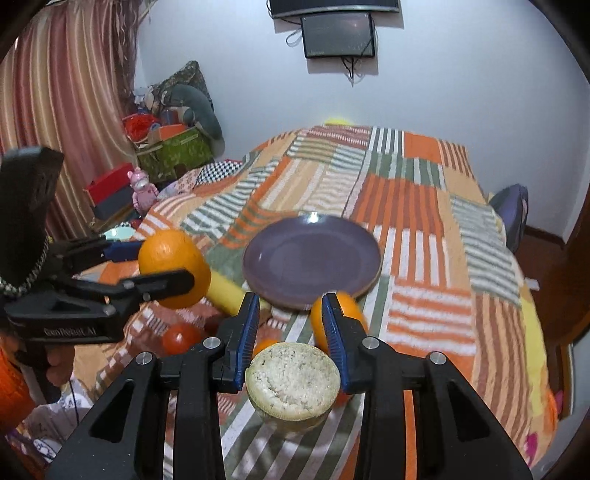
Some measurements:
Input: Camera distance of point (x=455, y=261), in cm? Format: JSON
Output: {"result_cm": 27.1}
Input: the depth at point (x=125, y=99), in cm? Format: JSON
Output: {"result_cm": 126.7}
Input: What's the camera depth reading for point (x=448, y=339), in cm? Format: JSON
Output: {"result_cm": 18.9}
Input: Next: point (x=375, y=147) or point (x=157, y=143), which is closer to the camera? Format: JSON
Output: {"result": "point (x=375, y=147)"}
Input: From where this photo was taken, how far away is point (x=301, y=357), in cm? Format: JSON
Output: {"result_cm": 8.4}
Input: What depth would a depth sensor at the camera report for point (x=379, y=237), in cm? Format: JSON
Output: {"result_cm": 33.5}
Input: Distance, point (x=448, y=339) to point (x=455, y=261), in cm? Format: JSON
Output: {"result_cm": 13.4}
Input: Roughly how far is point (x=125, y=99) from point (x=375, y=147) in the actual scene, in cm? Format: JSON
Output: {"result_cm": 202.2}
